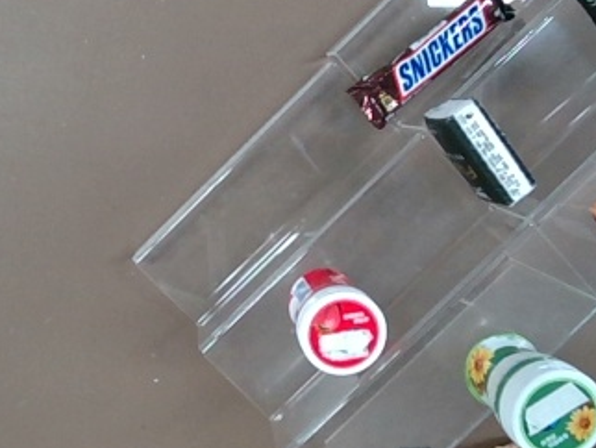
Depth reading at the point at [156, 65]?
(A) 4.5 in
(B) 23.0 in
(C) 13.4 in
(D) 7.8 in
B
What's the depth of the point at [583, 89] in this frame?
(A) 6.0 in
(B) 12.1 in
(C) 49.0 in
(D) 24.3 in
D
What's the distance between the point at [406, 145] and the point at [189, 332]?
(A) 9.4 in
(B) 14.1 in
A
Where along the depth axis is the point at [134, 373], counting from the camera?
(A) 8.5 in
(B) 41.3 in
(C) 24.4 in
(D) 14.4 in
C
